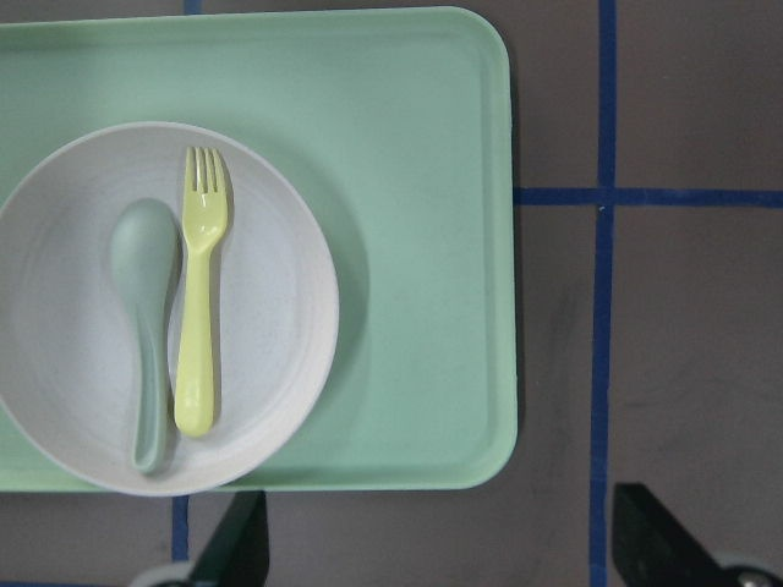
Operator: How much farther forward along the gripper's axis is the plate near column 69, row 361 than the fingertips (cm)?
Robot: 17.0 cm
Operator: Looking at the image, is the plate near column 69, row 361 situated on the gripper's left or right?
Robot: Left
